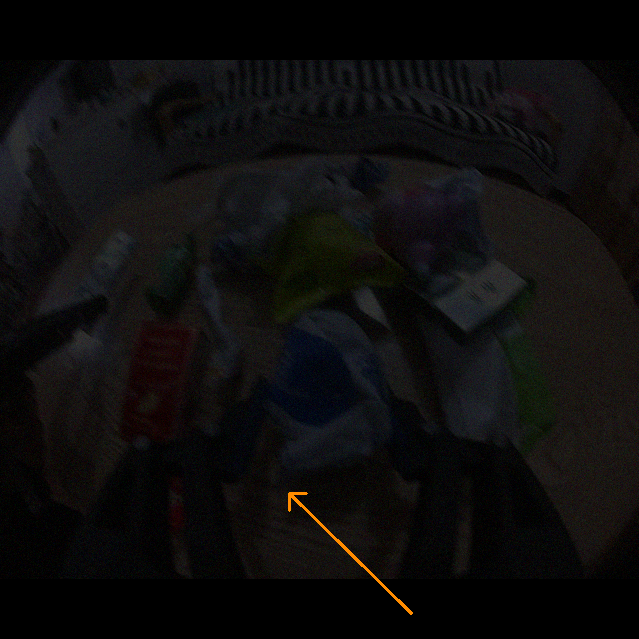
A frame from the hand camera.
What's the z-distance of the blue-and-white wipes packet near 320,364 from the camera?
Roughly 8.9 centimetres.
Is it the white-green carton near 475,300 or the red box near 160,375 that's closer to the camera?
The white-green carton.
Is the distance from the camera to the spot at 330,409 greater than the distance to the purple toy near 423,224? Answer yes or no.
No.
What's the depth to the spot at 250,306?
Roughly 18.0 centimetres.
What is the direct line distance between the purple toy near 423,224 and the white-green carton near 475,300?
Roughly 5.3 centimetres.
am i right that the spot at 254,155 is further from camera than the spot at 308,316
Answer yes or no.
Yes.
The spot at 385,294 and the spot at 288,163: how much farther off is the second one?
Roughly 14.2 centimetres.
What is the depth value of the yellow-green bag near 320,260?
Roughly 12.2 centimetres.
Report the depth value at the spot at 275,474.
Roughly 11.8 centimetres.
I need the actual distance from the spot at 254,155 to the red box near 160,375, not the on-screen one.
Roughly 87.2 centimetres.
